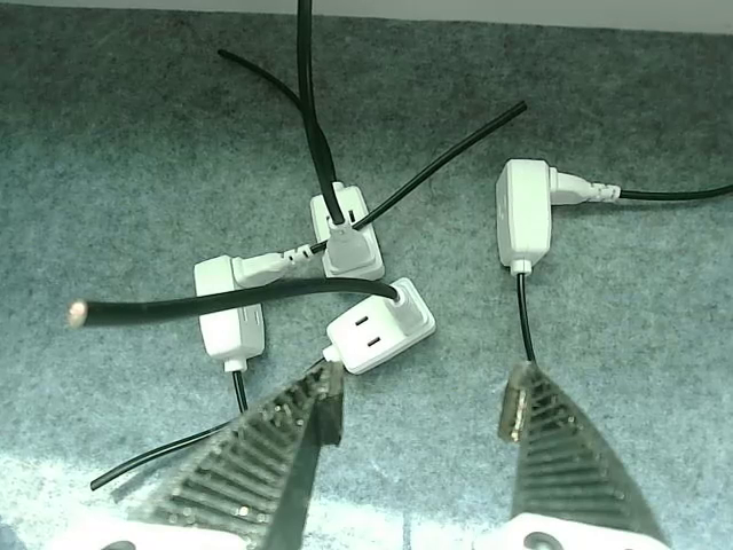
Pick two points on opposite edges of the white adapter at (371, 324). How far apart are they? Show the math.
True span ≈ 3.0 cm
Endpoints: (359, 304), (391, 357)
Apparent span = √((391 − 359)² + (357 − 304)²) = 62 px
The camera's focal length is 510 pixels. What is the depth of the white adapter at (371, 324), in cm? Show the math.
Distance from the camera = focal length × true span ÷ apparent span = 510 × 3.0 ÷ 62 = 24.7 cm
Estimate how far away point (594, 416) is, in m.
0.249
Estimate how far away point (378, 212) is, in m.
0.261
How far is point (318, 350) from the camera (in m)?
0.269
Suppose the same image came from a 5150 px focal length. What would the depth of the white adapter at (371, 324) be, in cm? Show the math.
Distance from the camera = focal length × true span ÷ apparent span = 5150 × 3.0 ÷ 62 = 249.2 cm
